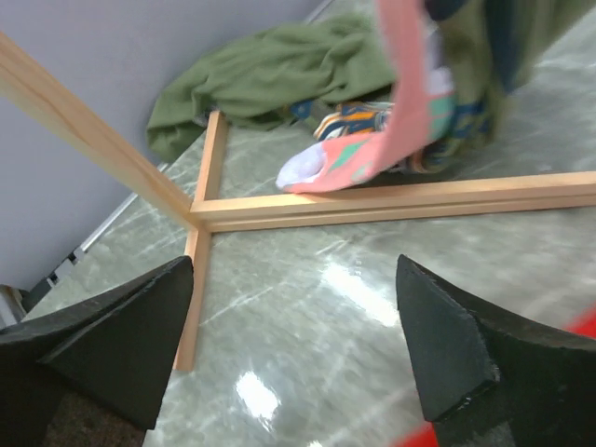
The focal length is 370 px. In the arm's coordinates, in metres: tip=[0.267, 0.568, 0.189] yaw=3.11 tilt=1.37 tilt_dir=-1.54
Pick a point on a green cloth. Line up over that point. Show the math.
Green cloth: at (270, 65)
Where the gripper would land: (357, 339)
Offset right in the image ≈ -0.063 m
Offset up in the image ≈ 0.262 m
Image right, in the arm's axes = (cos(yaw), sin(yaw)) = (cos(3.11), sin(3.11)) = (-1.000, 0.032)
Image up, in the arm's axes = (-sin(yaw), cos(yaw)) = (-0.032, -1.000)
Move = offset right × image right + offset up × image up = -0.063 × (-1.000, 0.032) + 0.262 × (-0.032, -1.000) = (0.055, -0.264) m
Goal = tip + move = (0.267, 0.568) + (0.055, -0.264) = (0.322, 0.304) m
Length of the move = √(0.055² + (-0.264)²) = 0.270 m
Lined up before the move (within 0.02 m)? 0.270 ≥ 0.02, so no
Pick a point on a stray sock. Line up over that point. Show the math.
Stray sock: at (321, 169)
Where the gripper would land: (357, 339)
Offset right in the image ≈ -0.017 m
Offset up in the image ≈ 0.140 m
Image right, in the arm's axes = (cos(yaw), sin(yaw)) = (cos(3.11), sin(3.11)) = (-1.000, 0.032)
Image up, in the arm's axes = (-sin(yaw), cos(yaw)) = (-0.032, -1.000)
Move = offset right × image right + offset up × image up = -0.017 × (-1.000, 0.032) + 0.140 × (-0.032, -1.000) = (0.013, -0.141) m
Goal = tip + move = (0.267, 0.568) + (0.013, -0.141) = (0.280, 0.427) m
Length of the move = √(0.013² + (-0.141)²) = 0.142 m
Lined up before the move (within 0.02 m)? 0.142 ≥ 0.02, so no
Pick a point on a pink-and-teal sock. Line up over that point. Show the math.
Pink-and-teal sock: at (409, 93)
Where the gripper would land: (357, 339)
Offset right in the image ≈ 0.058 m
Offset up in the image ≈ 0.103 m
Image right, in the arm's axes = (cos(yaw), sin(yaw)) = (cos(3.11), sin(3.11)) = (-1.000, 0.032)
Image up, in the arm's axes = (-sin(yaw), cos(yaw)) = (-0.032, -1.000)
Move = offset right × image right + offset up × image up = 0.058 × (-1.000, 0.032) + 0.103 × (-0.032, -1.000) = (-0.061, -0.101) m
Goal = tip + move = (0.267, 0.568) + (-0.061, -0.101) = (0.206, 0.467) m
Length of the move = √((-0.061)² + (-0.101)²) = 0.118 m
Lined up before the move (within 0.02 m)? 0.118 ≥ 0.02, so no
